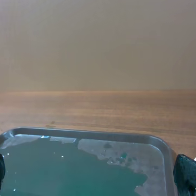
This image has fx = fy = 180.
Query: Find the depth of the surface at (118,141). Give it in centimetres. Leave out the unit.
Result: 38.9
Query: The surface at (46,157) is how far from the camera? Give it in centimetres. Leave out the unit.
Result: 37.2
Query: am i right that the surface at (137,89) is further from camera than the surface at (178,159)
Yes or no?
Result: yes
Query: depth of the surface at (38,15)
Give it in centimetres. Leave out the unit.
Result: 58.6
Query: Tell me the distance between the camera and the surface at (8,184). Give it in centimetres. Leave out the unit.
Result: 31.8
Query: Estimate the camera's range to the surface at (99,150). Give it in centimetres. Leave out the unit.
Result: 37.3
